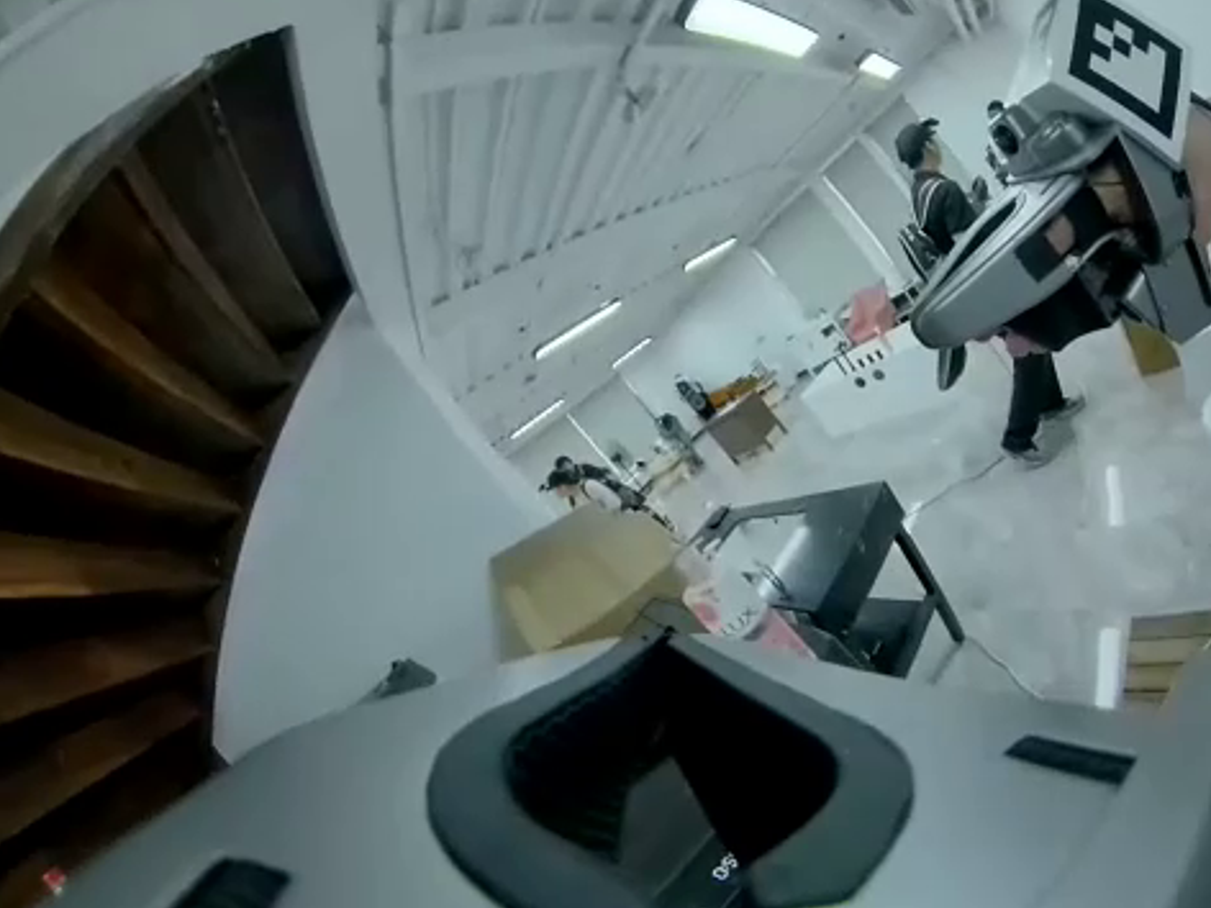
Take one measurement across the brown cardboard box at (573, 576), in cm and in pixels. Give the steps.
Physical span ≈ 56.4 cm
Opposite edges: (497, 593), (675, 555)
Span in the image = √((675 − 497)² + (593 − 555)²) = 182 px
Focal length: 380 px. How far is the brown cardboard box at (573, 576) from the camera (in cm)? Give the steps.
Depth = focal length × physical span ÷ span in the image = 380 × 56.4 ÷ 182 = 117.8 cm
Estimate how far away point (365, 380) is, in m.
1.440
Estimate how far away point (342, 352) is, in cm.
140.0
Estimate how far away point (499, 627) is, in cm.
150.8
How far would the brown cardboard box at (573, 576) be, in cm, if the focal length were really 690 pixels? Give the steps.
Depth = focal length × physical span ÷ span in the image = 690 × 56.4 ÷ 182 = 213.8 cm
